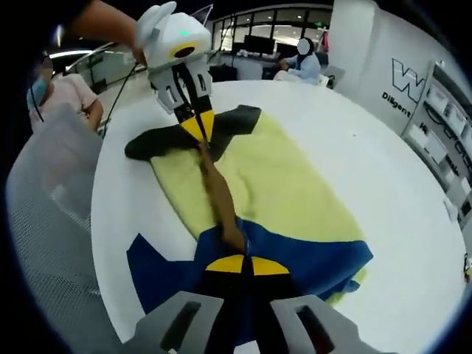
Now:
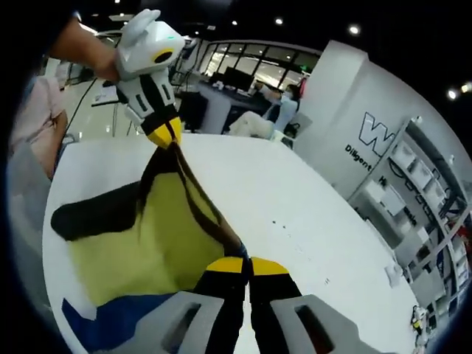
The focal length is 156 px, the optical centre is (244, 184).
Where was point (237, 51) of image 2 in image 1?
[246, 22]
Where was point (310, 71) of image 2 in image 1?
[326, 26]
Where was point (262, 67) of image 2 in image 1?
[276, 31]
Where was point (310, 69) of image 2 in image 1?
[326, 24]
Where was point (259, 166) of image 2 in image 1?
[320, 100]
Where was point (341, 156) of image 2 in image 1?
[381, 104]
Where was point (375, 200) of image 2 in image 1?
[420, 145]
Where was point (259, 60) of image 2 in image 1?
[271, 25]
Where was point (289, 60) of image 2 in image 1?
[301, 20]
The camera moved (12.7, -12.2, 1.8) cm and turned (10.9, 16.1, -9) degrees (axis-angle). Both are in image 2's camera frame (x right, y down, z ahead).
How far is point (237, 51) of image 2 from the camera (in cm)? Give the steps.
In image 1: (246, 22)
Lens distortion: too large to triangulate
Depth ≈ 374.8 cm
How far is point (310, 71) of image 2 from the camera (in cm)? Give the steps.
In image 1: (326, 26)
Lens distortion: too large to triangulate
Depth ≈ 249.7 cm
